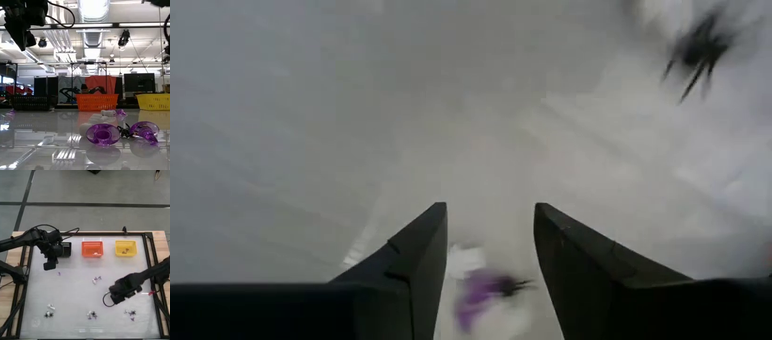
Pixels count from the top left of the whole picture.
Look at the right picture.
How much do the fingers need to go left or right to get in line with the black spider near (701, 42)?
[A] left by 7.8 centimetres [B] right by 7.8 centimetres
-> B
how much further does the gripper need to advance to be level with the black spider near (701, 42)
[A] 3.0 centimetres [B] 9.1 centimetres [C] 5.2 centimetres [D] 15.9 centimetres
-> A
